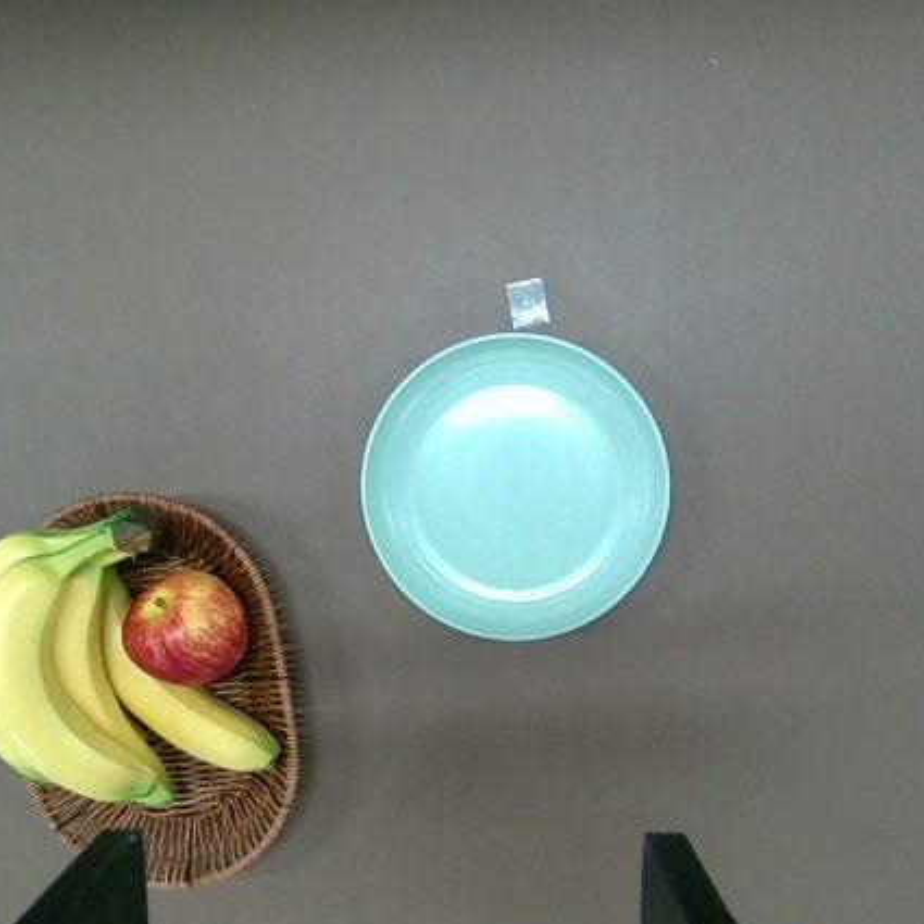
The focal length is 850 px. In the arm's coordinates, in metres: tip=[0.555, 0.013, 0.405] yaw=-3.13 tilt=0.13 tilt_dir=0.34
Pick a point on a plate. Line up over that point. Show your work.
Plate: pixel (514, 468)
Spot straight below the gripper: (510, 545)
Error right in the picture ≈ 0.003 m
Error up in the picture ≈ 0.051 m
Picture right, in the arm's axes = (cos(yaw), sin(yaw)) = (cos(-3.13), sin(-3.13)) = (-1.000, -0.012)
Picture up, in the arm's axes = (-sin(yaw), cos(yaw)) = (0.012, -1.000)
Move = error right × picture right + error up × picture up = 0.003 × (-1.000, -0.012) + 0.051 × (0.012, -1.000) = (-0.002, -0.051) m
Goal = tip + move = (0.555, 0.013) + (-0.002, -0.051) = (0.553, -0.038) m
Length of the move = √((-0.002)² + (-0.051)²) = 0.051 m
Lined up to begin with (within 0.02 m)? 0.051 ≥ 0.02, so no
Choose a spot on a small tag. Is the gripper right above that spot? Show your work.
Small tag: pixel (527, 303)
Spot straight below the gripper: (510, 545)
Error right in the picture ≈ 0.013 m
Error up in the picture ≈ 0.158 m
Picture right, in the arm's axes = (cos(yaw), sin(yaw)) = (cos(-3.13), sin(-3.13)) = (-1.000, -0.012)
Picture up, in the arm's axes = (-sin(yaw), cos(yaw)) = (0.012, -1.000)
Move = error right × picture right + error up × picture up = 0.013 × (-1.000, -0.012) + 0.158 × (0.012, -1.000) = (-0.011, -0.158) m
Goal = tip + move = (0.555, 0.013) + (-0.011, -0.158) = (0.544, -0.145) m
Length of the move = √((-0.011)² + (-0.158)²) = 0.158 m
Lined up (within 0.02 m)? 0.158 ≥ 0.02, so no
